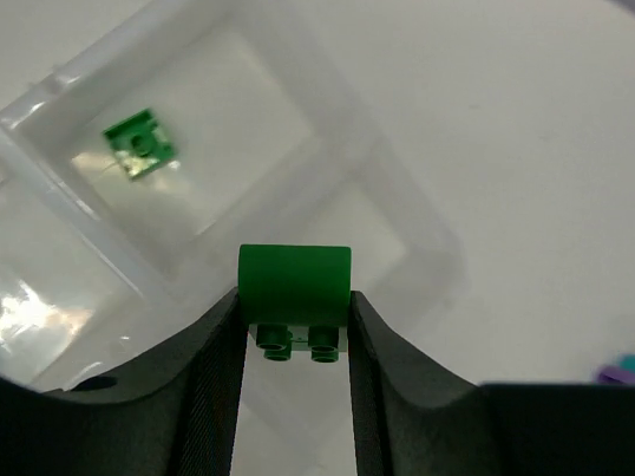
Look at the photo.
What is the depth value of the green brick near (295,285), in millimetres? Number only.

123

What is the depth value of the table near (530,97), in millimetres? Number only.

405

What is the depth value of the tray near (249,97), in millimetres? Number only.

319

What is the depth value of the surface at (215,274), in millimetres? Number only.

249

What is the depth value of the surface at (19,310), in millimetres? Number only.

278

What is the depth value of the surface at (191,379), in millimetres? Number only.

82

